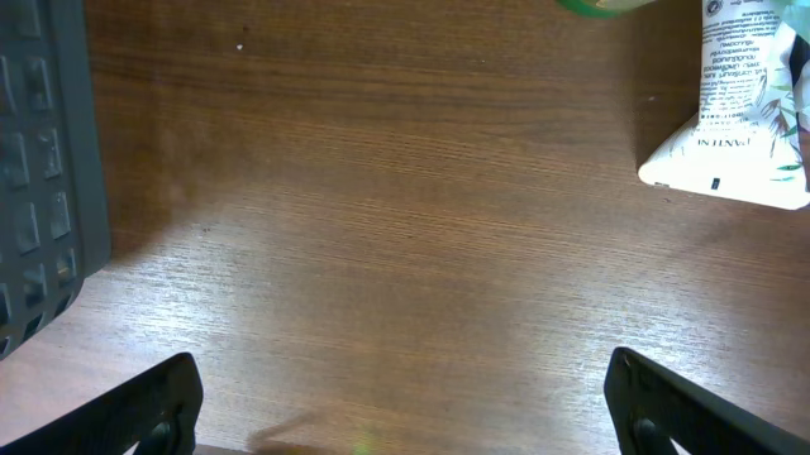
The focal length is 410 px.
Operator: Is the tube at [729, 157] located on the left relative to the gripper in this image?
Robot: nope
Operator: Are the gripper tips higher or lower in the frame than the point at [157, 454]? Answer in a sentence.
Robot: In the frame, the gripper tips appear higher than the point at [157, 454].
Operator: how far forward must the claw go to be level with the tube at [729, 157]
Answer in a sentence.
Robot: The forward offset of the tube at [729, 157] from the gripper's fingertips along the approach axis is 12.8 centimetres.
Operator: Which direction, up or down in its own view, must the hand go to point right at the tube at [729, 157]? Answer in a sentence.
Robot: Aiming the end effector at the tube at [729, 157] requires, in the camera image, a move up.
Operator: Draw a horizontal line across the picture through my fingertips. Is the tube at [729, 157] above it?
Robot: Yep.
